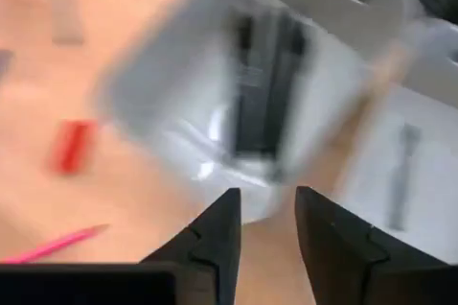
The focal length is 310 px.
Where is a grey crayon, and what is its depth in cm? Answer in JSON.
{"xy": [403, 177], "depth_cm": 26.2}
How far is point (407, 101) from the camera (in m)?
0.274
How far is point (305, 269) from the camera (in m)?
0.256
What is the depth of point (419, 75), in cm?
25.5
